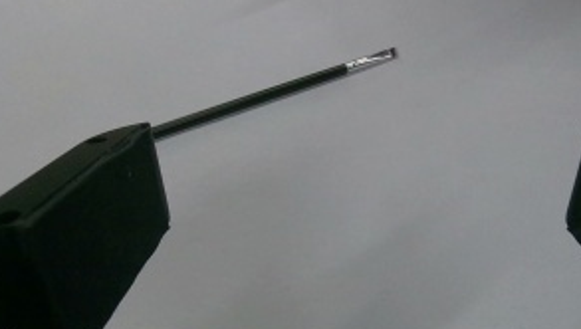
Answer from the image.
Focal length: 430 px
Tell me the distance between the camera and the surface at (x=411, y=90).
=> That's 9.3 inches.
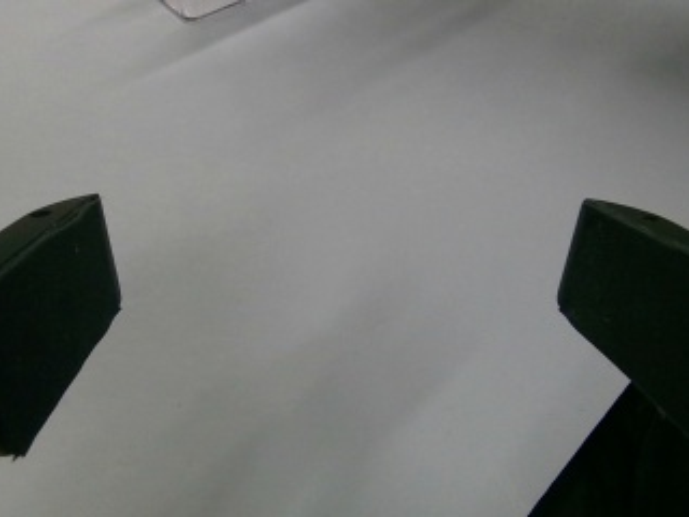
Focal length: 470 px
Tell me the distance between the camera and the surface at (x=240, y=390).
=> That's 6.4 inches.
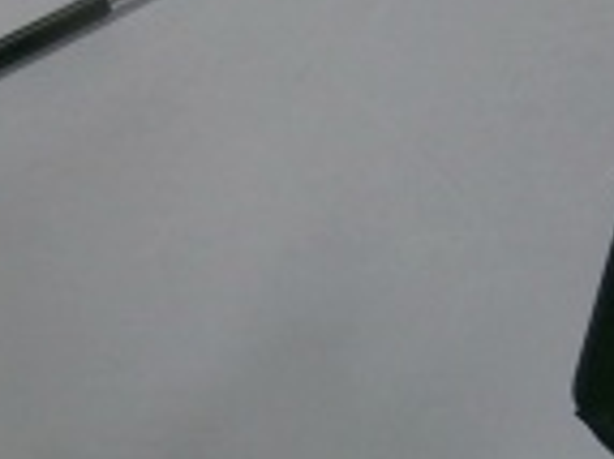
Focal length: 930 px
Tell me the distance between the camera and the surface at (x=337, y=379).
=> That's 6.8 inches.
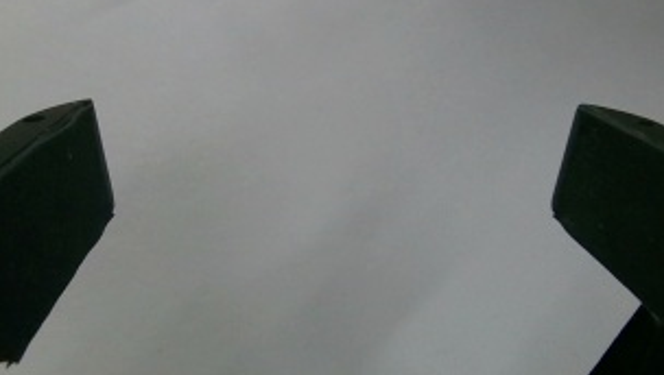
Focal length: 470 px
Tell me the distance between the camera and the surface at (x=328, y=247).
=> That's 7.2 inches.
